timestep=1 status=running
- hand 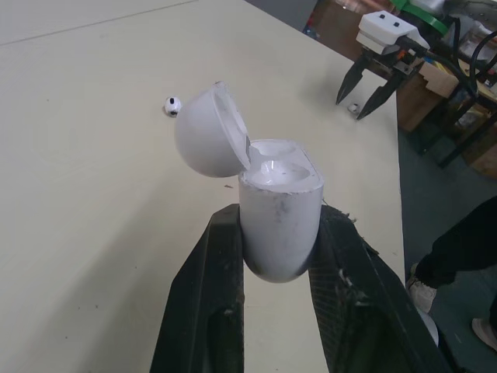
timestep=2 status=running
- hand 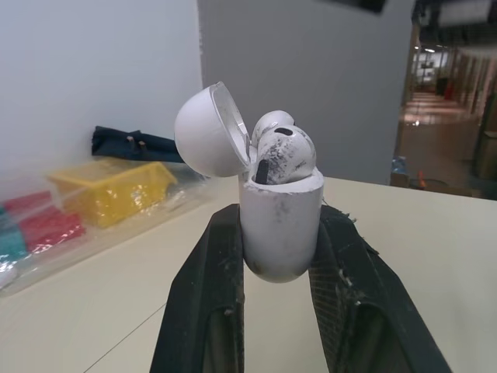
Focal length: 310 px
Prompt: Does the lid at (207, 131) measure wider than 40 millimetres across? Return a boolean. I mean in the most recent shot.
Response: False

